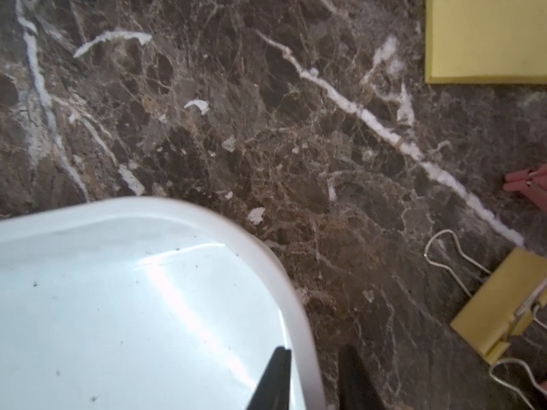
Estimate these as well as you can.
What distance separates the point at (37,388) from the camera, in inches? 6.0
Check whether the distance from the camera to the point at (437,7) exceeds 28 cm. no
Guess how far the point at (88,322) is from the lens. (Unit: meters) 0.149
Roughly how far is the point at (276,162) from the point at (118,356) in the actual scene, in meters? 0.124
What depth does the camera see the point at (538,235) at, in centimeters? 11.7
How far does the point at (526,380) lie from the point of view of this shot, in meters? 0.116
